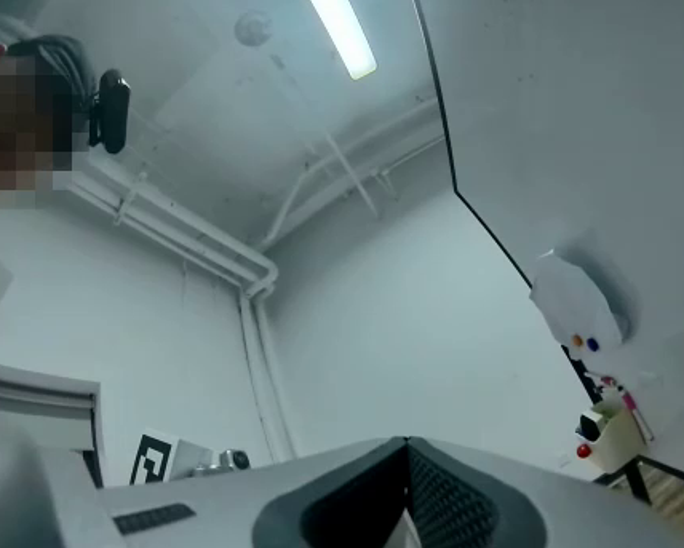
From this vantage point, how far off is the point at column 405, row 280? (in cm) Round it. Digits only.

195

Say which is nearer to the lens: the point at column 320, row 232 or the point at column 462, row 333.

point at column 462, row 333

Say which is more distant from the camera: the point at column 440, row 349 or the point at column 326, row 342.

point at column 326, row 342

What's the camera depth reading for the point at column 285, row 182? (in cm) Round it. Digits only.

255

From the viewpoint of this shot, is the point at column 296, row 208 under 180 centimeters away?

No.

